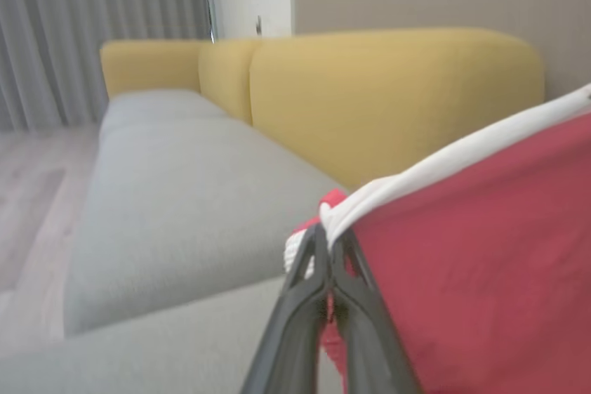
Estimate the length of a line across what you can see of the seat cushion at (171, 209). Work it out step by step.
Real span: about 52.7 cm
Opposite edges: (76, 236), (315, 169)
Span in pixels = sqrt((315 - 76)^2 + (236 - 169)^2) = 248 px
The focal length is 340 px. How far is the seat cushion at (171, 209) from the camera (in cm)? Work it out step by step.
Distance = focal length * real span / span in pixels = 340 * 52.7 / 248 = 72.2 cm
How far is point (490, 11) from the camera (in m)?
0.794
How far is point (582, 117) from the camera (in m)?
0.126
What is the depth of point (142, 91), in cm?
223.4
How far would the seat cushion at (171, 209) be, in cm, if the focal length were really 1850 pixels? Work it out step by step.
Distance = focal length * real span / span in pixels = 1850 * 52.7 / 248 = 393.1 cm
